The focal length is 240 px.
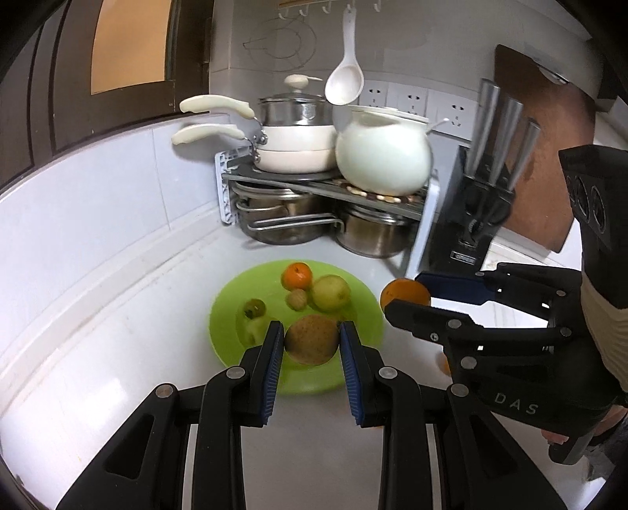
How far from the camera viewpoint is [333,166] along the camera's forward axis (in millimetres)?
408

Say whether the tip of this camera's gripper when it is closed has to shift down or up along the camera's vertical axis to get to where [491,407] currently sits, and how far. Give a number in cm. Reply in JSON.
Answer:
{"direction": "down", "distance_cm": 1.7}

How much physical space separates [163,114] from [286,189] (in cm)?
30.7

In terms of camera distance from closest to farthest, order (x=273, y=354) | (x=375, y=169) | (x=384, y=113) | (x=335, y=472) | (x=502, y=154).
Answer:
(x=273, y=354) → (x=335, y=472) → (x=502, y=154) → (x=384, y=113) → (x=375, y=169)

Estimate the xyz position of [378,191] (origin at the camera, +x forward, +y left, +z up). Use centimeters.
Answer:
(33.0, -9.8, 10.8)

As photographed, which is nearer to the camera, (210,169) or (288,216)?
(288,216)

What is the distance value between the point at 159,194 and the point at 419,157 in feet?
1.399

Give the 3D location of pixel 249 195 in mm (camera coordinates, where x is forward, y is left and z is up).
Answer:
(389, 106, 120)

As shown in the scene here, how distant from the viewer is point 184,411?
62mm

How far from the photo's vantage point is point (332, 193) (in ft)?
1.152

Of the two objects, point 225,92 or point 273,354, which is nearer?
point 273,354

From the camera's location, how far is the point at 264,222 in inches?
15.03

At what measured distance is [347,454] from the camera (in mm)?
174

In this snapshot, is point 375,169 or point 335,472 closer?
point 335,472

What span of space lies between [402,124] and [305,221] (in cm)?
22.3

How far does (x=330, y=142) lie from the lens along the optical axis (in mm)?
384

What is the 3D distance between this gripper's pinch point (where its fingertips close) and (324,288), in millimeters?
170

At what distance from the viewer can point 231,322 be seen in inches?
11.23

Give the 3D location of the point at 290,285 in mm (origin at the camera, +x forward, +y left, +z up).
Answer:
(334, 30, -27)

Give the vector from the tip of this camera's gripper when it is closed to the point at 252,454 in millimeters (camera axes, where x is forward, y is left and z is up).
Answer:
(40, 55, -140)

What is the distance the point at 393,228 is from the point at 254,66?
1.453 ft

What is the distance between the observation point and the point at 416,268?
0.348 m

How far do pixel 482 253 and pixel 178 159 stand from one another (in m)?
0.542

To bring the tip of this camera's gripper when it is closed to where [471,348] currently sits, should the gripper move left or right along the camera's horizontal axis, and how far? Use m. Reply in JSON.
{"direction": "right", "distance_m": 0.071}

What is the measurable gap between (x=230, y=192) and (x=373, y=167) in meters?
0.302

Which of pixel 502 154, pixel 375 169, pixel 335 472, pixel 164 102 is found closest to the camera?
pixel 335 472

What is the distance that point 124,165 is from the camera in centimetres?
27.0
